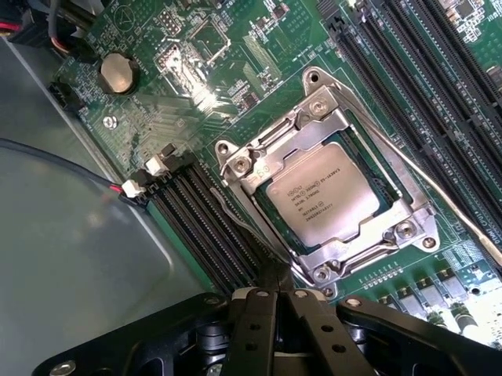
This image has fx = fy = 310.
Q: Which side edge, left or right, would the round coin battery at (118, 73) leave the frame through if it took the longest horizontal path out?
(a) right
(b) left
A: a
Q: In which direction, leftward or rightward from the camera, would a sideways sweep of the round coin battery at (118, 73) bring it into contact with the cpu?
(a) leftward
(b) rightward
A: b
